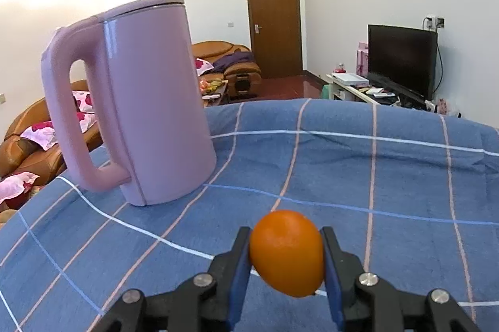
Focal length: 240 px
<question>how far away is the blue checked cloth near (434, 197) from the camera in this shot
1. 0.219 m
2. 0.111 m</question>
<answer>1. 0.219 m</answer>
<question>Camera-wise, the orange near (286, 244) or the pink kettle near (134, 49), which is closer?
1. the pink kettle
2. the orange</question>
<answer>2. the orange</answer>
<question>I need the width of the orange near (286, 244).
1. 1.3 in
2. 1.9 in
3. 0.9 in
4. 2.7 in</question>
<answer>1. 1.3 in</answer>
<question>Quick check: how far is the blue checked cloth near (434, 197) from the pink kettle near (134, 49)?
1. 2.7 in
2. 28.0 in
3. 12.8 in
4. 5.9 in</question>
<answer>3. 12.8 in</answer>
